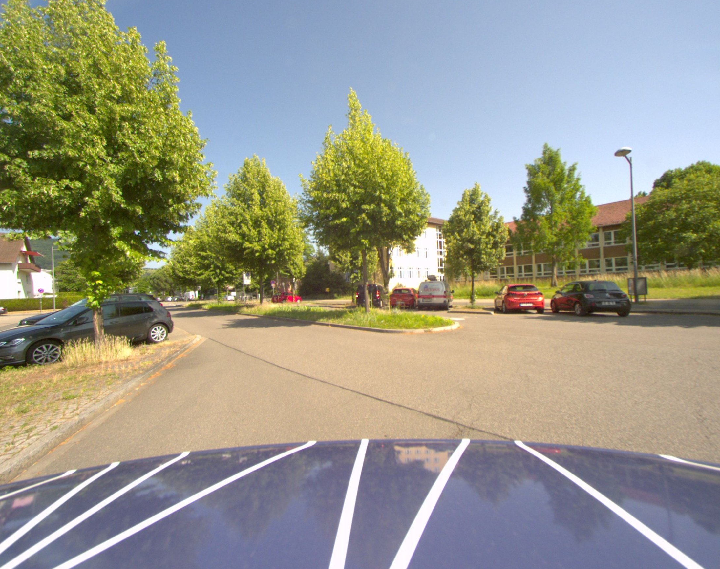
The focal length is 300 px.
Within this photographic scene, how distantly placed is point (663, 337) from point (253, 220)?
59.7 ft

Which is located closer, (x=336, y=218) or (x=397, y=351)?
(x=397, y=351)

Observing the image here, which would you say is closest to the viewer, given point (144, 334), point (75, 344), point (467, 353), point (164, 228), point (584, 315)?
point (467, 353)

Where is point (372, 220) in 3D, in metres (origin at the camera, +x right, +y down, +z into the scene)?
(0.49, -2.34, 10.98)

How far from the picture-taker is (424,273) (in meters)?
52.2

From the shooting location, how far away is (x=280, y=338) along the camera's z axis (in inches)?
394

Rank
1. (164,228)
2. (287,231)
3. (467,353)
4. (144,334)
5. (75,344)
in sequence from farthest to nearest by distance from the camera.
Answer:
(287,231) → (144,334) → (75,344) → (164,228) → (467,353)

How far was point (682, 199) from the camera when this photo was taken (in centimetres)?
2373

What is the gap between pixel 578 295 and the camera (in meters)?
11.6

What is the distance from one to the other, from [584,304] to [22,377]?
16.6 m

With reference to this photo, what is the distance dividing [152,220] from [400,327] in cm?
703

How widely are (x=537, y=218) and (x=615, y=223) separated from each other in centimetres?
1789

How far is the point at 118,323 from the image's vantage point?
28.8 feet

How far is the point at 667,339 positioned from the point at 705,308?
9.36 meters

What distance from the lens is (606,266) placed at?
39557 millimetres

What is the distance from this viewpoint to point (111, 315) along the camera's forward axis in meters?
8.61

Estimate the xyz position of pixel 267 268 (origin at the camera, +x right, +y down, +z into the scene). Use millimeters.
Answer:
(-6187, -1079, 20159)

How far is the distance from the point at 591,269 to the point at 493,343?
44267mm

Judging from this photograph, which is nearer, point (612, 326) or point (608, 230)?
point (612, 326)

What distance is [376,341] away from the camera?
8.48 m

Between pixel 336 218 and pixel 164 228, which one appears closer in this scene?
pixel 164 228

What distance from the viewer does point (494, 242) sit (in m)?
15.9

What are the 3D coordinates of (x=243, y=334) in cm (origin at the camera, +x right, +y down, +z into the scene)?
(-446, 192, 1147)
